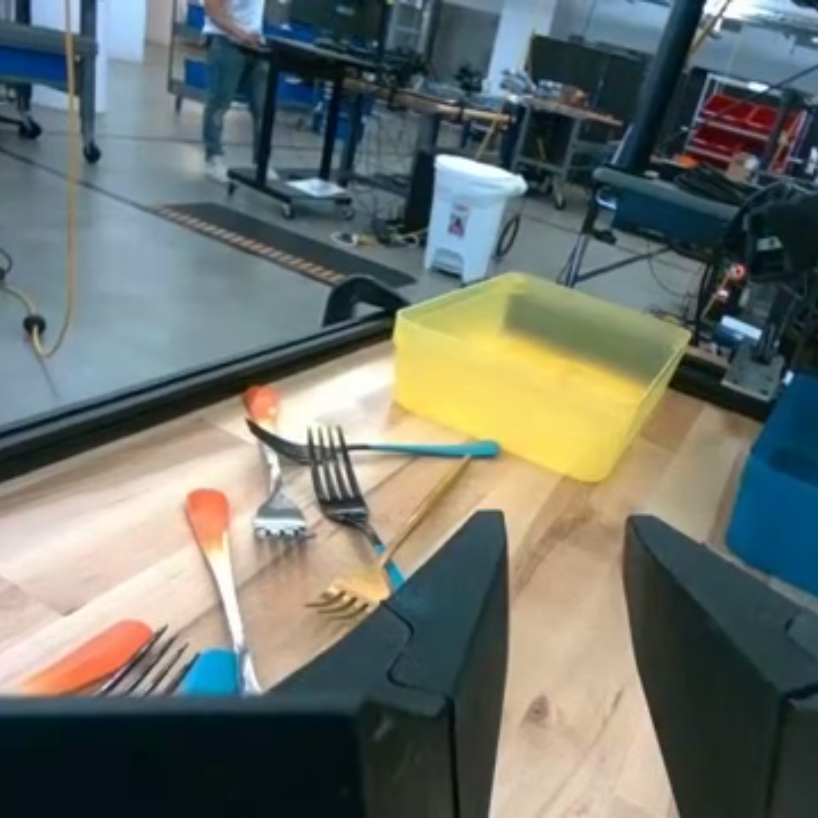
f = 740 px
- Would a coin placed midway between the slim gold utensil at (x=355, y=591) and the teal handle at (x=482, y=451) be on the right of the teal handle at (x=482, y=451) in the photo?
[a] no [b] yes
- [a]
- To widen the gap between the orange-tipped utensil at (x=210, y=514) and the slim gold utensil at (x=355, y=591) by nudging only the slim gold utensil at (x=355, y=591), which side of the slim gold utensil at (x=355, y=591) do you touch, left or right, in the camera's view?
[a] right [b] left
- [b]
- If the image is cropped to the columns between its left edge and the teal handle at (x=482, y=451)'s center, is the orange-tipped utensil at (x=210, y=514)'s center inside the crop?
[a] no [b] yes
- [b]
